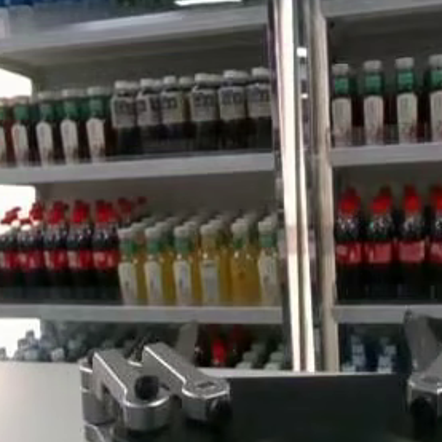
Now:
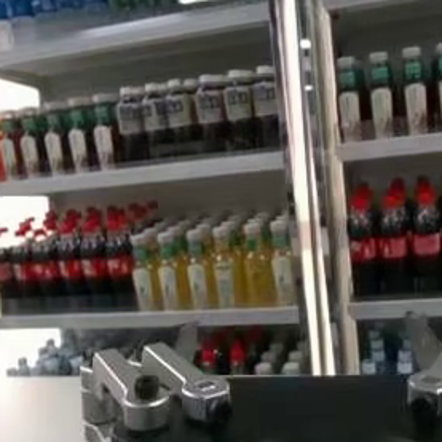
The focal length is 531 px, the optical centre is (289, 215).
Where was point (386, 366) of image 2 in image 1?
[366, 369]
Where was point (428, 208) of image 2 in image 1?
[414, 216]
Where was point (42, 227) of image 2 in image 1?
[28, 217]
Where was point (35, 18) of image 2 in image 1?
[34, 7]
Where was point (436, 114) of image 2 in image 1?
[426, 124]
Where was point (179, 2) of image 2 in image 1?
[178, 0]
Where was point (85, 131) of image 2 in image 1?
[77, 123]
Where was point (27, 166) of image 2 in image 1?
[17, 155]
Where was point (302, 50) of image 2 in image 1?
[298, 57]
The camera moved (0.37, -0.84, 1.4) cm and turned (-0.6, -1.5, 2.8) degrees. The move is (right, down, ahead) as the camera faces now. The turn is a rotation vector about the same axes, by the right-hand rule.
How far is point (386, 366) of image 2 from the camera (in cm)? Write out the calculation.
In image 1: (366, 369)
Lens distortion: small
Without the rotation = (366, 369) rotated by (0.6, 1.5, -2.8) degrees = (387, 359)
Disparity in y = 359 - 366 = -7 px, too small to triangulate
Depth ≈ 124.6 cm
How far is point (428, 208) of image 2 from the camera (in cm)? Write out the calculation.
In image 1: (414, 216)
Lens distortion: small
Without the rotation = (414, 216) rotated by (0.6, 1.5, -2.8) degrees = (429, 204)
Disparity in y = 204 - 208 = -4 px, too small to triangulate
Depth ≈ 116.0 cm
